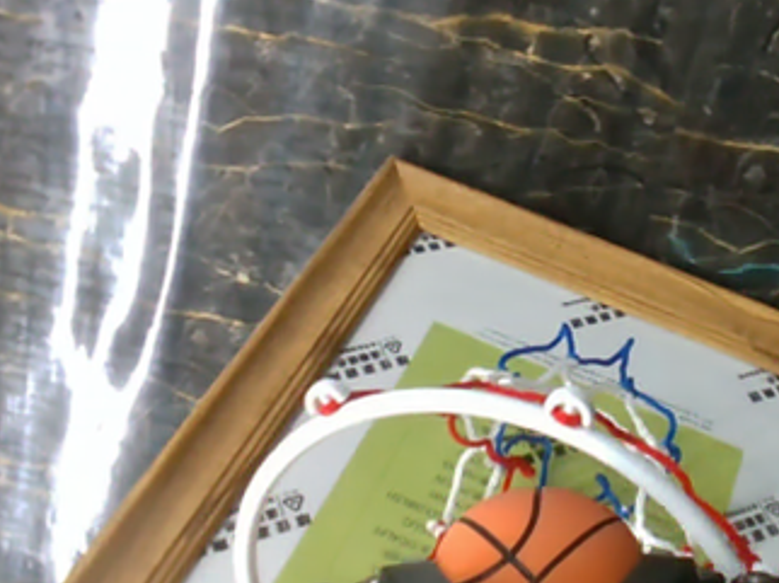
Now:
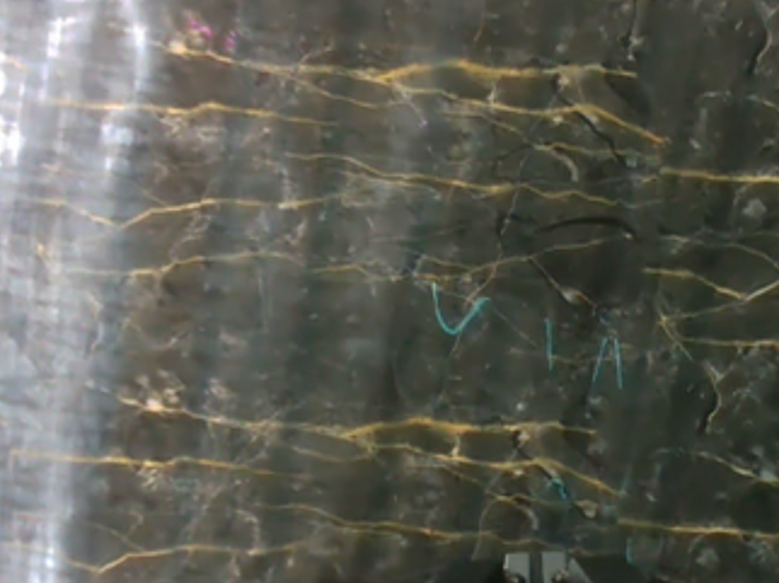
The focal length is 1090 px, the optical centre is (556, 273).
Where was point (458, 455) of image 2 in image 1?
[533, 54]
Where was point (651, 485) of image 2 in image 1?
[709, 98]
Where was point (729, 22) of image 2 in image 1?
out of view
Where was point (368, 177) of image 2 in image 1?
out of view
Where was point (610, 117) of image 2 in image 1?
out of view
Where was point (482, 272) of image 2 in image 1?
out of view
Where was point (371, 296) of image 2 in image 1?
out of view
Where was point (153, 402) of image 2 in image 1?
out of view
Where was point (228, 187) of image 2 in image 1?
out of view
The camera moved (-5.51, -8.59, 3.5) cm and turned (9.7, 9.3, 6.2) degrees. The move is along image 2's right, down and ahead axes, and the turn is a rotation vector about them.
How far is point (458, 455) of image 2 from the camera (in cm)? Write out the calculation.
Match in image 1: (533, 54)
Lens distortion: small
With the camera's turn undone = (533, 54) rotated by (-9.7, -9.3, -6.2) degrees = (342, 253)
Parallax in y = 253 − 455 = -202 px
Pixels from centre = 253 − 273 = -20 px
Depth = (focal length × move down − pixels from centre × move ahead) ÷ parallax = (1090 × (-8.59) − (-20) × 3.5) ÷ (-202) = (-9363.1 − (-70)) ÷ (-202) = -9293.1 ÷ (-202) = 46.0 cm
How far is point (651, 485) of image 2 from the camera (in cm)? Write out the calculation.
Match in image 1: (709, 98)
Lens distortion: small
With the camera's turn undone = (709, 98) rotated by (-9.7, -9.3, -6.2) degrees = (521, 279)
Parallax in y = 279 − 485 = -206 px
Pixels from centre = 279 − 273 = 6 px
Depth = (focal length × move down − pixels from centre × move ahead) ÷ parallax = (1090 × (-8.59) − 6 × 3.5) ÷ (-206) = (-9363.1 − 21) ÷ (-206) = -9384.1 ÷ (-206) = 45.6 cm
